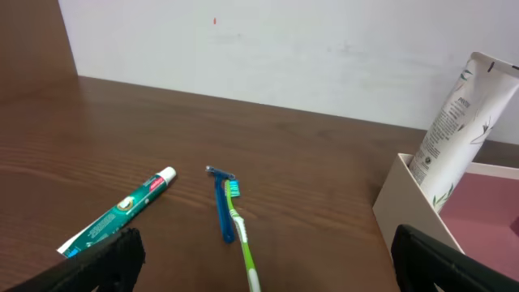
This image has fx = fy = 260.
> Let's figure out how wide the teal toothpaste tube is. Answer in a sentence.
Edge to edge, the teal toothpaste tube spans 24mm.
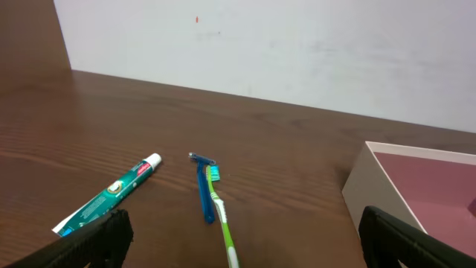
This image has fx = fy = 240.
> Let's figure out how wide the toothpaste tube is. Answer in a sentence.
Edge to edge, the toothpaste tube spans 23mm.
